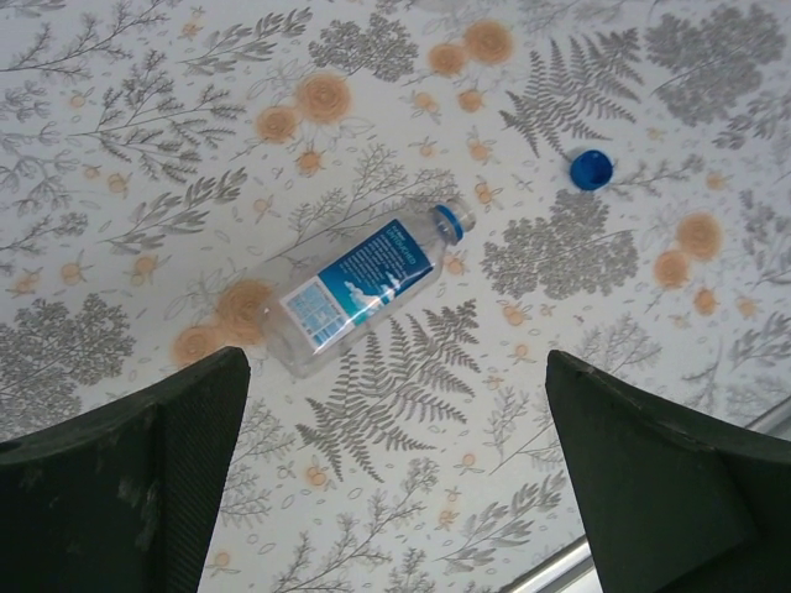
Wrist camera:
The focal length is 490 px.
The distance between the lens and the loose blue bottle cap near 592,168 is 38.5 cm.
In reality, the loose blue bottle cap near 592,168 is 3.5 cm wide.
